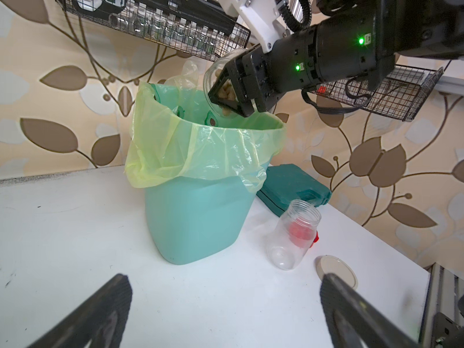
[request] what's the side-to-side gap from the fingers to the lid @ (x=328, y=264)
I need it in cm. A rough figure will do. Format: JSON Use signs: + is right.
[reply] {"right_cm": 23}
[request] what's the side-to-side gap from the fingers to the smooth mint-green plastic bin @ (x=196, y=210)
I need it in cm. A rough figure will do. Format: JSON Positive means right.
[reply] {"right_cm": -4}
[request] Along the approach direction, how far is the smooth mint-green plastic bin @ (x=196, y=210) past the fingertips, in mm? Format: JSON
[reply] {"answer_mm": 174}
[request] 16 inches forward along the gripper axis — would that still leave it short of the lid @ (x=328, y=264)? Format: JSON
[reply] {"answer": false}
